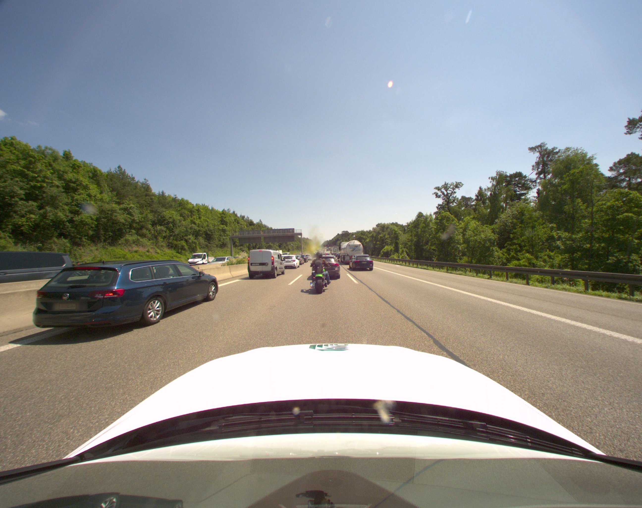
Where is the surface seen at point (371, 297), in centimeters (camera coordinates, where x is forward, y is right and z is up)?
(833, 158, -154)

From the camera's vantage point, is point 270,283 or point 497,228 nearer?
point 270,283

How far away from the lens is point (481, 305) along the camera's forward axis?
681 centimetres

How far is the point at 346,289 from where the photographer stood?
10327 millimetres

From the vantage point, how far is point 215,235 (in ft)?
249

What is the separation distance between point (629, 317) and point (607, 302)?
221 centimetres

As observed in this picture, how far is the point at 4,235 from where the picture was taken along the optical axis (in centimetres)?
2650

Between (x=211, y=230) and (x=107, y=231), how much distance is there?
32.2 metres

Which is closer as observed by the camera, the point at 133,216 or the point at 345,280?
the point at 345,280

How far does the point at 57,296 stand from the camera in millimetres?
4312

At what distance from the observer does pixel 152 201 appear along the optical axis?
2096 inches

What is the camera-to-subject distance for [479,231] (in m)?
28.2

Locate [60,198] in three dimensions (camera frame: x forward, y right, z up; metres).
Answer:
(31.10, -34.36, 6.86)

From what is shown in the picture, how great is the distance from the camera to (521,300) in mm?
7399

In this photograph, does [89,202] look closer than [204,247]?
Yes

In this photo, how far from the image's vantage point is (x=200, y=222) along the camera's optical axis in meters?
67.4

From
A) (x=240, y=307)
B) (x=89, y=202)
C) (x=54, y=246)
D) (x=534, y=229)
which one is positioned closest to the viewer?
(x=240, y=307)

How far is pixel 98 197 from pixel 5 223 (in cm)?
1195

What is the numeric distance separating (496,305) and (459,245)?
39.9m

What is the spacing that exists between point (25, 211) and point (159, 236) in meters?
23.9

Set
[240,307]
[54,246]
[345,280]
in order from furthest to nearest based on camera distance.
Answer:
[54,246]
[345,280]
[240,307]

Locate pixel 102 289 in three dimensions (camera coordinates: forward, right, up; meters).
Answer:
(4.42, -4.10, -0.66)

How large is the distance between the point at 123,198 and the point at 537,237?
65.9 meters
